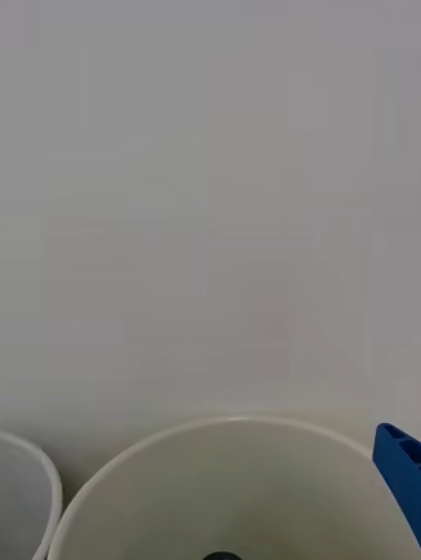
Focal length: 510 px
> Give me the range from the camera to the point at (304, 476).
352 mm
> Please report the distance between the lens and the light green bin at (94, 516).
307 mm
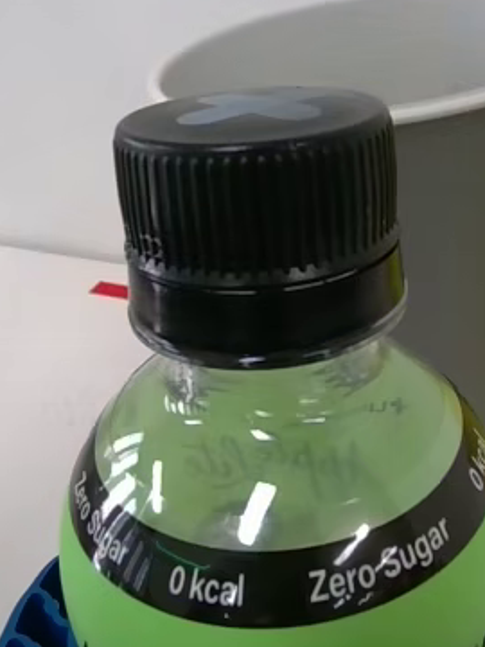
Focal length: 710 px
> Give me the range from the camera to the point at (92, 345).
578 mm
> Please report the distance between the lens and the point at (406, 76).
399 mm
